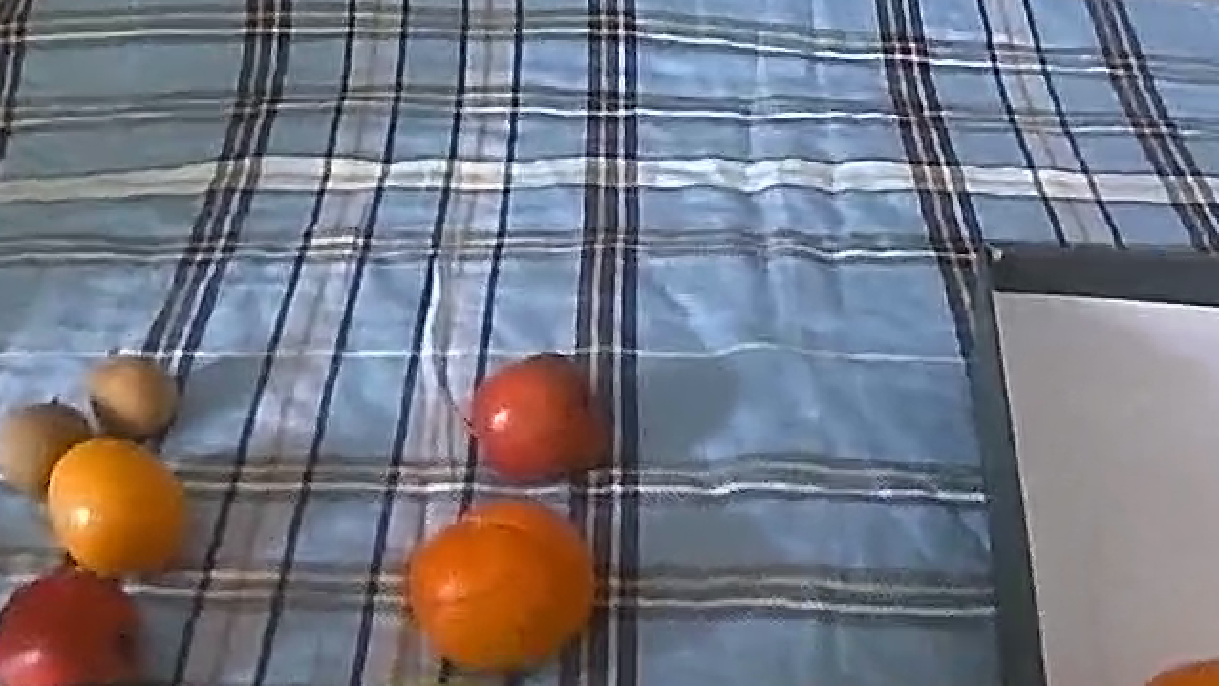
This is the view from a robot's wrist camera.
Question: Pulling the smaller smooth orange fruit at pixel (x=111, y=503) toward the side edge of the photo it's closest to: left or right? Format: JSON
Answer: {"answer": "left"}

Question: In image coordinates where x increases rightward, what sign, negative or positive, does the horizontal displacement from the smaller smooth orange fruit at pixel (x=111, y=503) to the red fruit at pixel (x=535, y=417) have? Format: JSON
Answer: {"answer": "positive"}

